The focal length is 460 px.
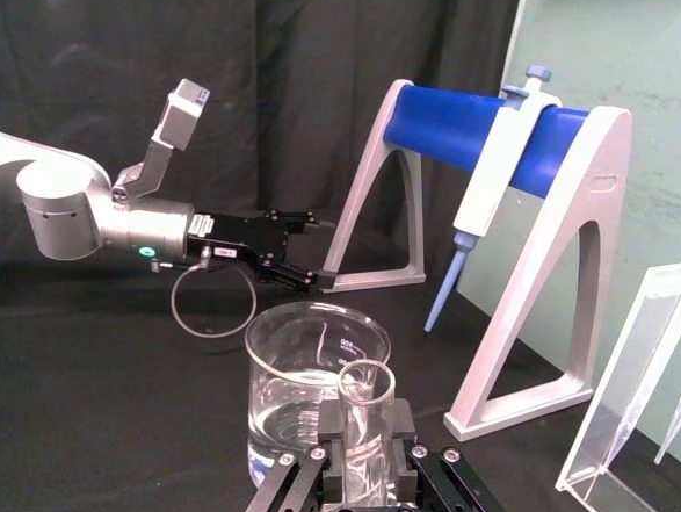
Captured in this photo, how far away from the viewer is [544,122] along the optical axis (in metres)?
0.367

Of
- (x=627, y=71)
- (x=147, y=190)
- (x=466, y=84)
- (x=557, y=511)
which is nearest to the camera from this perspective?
(x=557, y=511)

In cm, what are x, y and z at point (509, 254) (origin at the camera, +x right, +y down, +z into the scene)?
(35.5, -0.2, 96.5)

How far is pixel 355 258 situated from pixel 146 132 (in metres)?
0.434

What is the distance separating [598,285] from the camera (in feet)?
1.297

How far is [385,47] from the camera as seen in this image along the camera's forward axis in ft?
2.846

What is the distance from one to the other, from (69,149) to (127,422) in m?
0.599

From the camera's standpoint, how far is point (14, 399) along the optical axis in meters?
0.377

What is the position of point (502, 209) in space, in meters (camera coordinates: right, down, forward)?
(0.342, -0.098, 0.972)

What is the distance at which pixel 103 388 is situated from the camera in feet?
1.322

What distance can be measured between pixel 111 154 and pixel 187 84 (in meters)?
0.529

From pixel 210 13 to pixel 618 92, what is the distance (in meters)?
0.672

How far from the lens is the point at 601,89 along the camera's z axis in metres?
0.759

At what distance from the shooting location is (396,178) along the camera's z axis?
1.009 m

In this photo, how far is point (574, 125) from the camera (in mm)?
346

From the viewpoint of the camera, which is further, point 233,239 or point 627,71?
point 627,71

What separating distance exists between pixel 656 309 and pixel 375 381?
23.9cm

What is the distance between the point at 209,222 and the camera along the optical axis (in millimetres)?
458

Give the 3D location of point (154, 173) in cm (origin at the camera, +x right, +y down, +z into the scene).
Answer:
(-16.1, -7.2, 39.3)

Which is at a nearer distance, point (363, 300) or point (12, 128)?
point (363, 300)

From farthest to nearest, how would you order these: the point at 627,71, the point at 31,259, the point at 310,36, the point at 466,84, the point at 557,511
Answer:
the point at 466,84
the point at 310,36
the point at 627,71
the point at 31,259
the point at 557,511

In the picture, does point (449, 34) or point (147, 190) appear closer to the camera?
point (147, 190)

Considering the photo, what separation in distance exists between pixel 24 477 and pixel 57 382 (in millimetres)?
104
